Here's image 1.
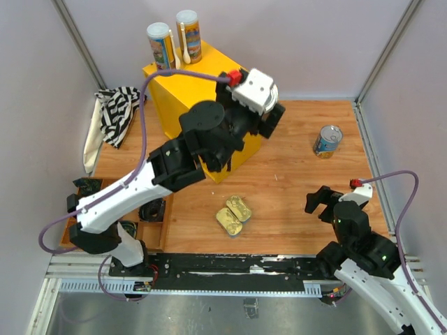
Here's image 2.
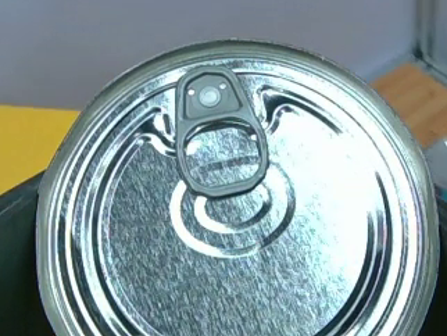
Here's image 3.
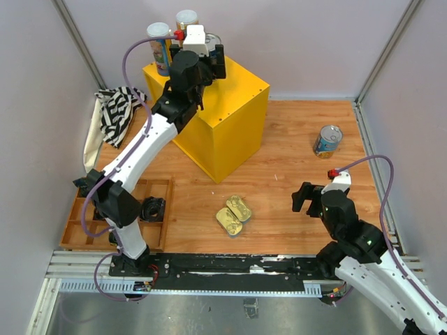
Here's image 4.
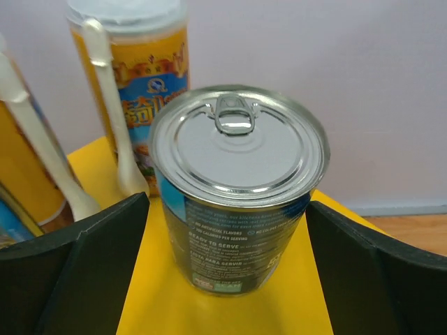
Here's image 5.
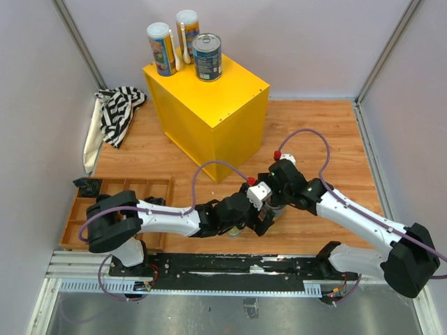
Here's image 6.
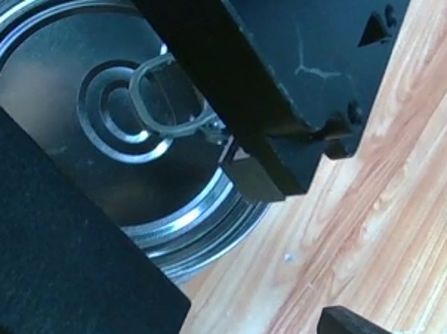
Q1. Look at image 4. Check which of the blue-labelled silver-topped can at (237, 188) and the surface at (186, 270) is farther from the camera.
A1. surface at (186, 270)

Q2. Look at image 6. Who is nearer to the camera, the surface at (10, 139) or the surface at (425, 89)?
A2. surface at (10, 139)

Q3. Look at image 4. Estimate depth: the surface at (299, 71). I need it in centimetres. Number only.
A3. 39.4

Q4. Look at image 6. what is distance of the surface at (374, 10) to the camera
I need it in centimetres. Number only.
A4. 8.5

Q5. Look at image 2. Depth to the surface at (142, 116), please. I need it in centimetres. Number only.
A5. 12.3

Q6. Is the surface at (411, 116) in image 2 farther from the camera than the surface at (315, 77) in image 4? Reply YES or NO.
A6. YES.

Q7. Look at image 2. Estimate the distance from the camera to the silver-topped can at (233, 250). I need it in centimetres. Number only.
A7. 11.2

